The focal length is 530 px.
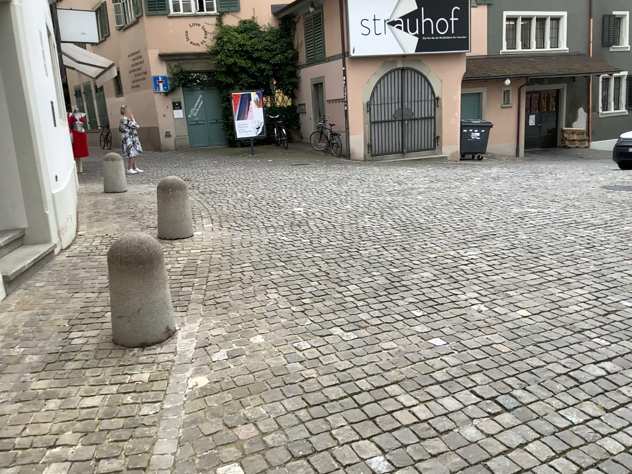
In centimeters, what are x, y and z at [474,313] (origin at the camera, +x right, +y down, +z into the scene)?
(115, 54, 372)

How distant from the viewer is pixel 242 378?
2885 mm

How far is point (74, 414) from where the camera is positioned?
2582mm

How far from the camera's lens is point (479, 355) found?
3086 millimetres

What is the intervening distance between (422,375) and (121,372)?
5.54 feet

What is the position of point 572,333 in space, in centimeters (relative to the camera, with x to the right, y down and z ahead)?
(167, 61, 336)

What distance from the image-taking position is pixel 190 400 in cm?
269

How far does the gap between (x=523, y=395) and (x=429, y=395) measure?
47 cm

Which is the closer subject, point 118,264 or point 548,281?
point 118,264

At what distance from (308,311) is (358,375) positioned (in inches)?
38.6

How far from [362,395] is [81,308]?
2.36 metres

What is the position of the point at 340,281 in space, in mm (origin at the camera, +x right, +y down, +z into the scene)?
(252, 370, 4414)

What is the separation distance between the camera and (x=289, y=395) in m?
2.70

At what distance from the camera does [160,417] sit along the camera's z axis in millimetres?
2553

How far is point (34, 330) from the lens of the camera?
3.57 metres

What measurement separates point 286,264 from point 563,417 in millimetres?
2831

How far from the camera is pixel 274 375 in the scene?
2.90 meters

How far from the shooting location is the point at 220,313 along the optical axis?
3.80 meters

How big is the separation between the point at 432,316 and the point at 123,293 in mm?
2070
